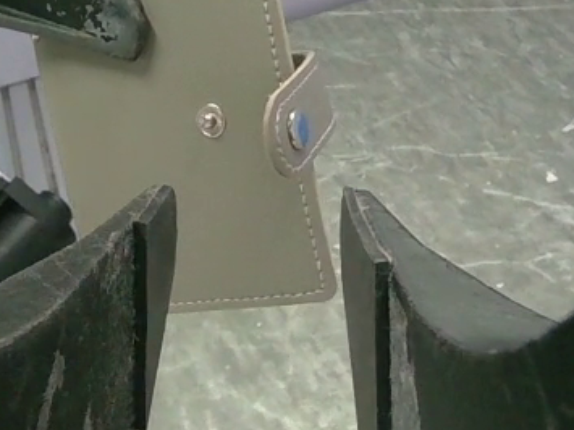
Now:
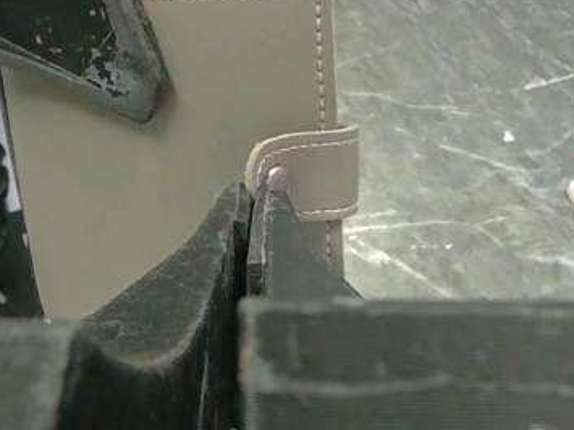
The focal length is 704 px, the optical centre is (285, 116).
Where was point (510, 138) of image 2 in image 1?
[552, 178]
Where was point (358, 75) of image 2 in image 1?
[398, 130]
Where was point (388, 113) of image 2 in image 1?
[431, 164]
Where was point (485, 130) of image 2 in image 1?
[528, 172]
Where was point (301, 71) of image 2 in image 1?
moved
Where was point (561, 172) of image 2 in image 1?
out of view
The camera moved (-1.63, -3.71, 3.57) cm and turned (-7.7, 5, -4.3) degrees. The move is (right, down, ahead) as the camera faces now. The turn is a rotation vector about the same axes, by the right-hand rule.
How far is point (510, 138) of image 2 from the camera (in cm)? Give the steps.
In image 1: (552, 178)
Lens distortion: small
With the camera's turn undone = (552, 178) rotated by (7.7, -5, 4.3) degrees = (481, 100)
Disparity in y = 100 − 138 = -38 px
Pixels from centre = 100 − 116 = -16 px
Depth = (focal length × move down − pixels from centre × move ahead) / disparity = (704 × (-3.71) − (-16) × 3.57) / (-38) = (-2611.84 − (-57.12)) / (-38) = -2554.72 / (-38) = 67.2 cm
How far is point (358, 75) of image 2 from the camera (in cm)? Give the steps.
In image 1: (398, 130)
Lens distortion: small
With the camera's turn undone = (398, 130) rotated by (7.7, -5, 4.3) degrees = (338, 42)
Disparity in y = 42 − 75 = -33 px
Pixels from centre = 42 − 116 = -74 px
Depth = (focal length × move down − pixels from centre × move ahead) / disparity = (704 × (-3.71) − (-74) × 3.57) / (-33) = (-2611.84 − (-264.18)) / (-33) = -2347.66 / (-33) = 71.1 cm
